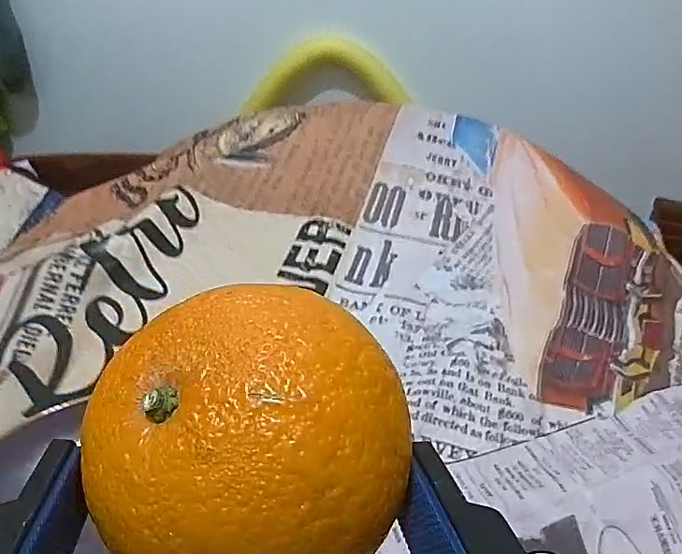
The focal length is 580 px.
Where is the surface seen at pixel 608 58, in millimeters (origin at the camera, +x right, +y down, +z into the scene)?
(667, -526, 1232)

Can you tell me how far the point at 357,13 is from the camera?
1.29m

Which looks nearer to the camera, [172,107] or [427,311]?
[427,311]

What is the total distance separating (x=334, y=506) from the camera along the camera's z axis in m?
0.09

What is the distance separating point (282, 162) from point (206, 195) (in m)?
0.08

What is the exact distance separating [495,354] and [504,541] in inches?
11.23

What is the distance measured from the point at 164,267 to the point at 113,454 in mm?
360

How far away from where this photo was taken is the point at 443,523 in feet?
0.29

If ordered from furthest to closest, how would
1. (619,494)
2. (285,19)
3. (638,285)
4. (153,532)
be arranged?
(285,19) > (638,285) > (619,494) > (153,532)

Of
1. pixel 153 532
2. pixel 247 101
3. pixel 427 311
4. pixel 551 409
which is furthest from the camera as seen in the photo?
pixel 247 101

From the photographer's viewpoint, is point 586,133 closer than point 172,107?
Yes

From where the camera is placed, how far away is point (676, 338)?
0.41 m

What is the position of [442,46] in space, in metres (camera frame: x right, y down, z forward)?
(0.259, -0.548, 1.301)

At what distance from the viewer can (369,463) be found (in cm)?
9.0

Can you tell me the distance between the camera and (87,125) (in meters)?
1.55

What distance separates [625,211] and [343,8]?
969 millimetres

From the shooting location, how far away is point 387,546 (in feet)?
0.76

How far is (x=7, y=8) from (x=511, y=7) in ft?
4.33

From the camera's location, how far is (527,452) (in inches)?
11.29

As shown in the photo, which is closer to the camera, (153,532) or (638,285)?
(153,532)

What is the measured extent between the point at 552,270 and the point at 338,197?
19.1cm

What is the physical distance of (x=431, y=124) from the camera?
606mm

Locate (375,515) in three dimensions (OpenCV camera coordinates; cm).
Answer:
(0.7, 3.9, 9.1)
